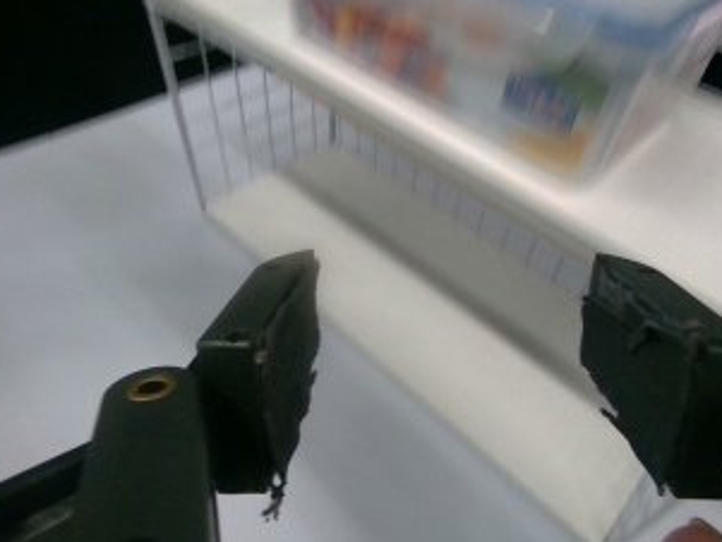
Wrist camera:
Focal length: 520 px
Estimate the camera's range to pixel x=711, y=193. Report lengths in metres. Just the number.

0.211

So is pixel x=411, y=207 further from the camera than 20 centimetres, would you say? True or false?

True

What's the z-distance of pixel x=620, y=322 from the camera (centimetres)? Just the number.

8.4

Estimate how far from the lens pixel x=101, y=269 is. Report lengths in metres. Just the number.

0.435

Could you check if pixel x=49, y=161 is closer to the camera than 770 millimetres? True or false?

True

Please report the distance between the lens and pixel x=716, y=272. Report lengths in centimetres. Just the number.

17.8

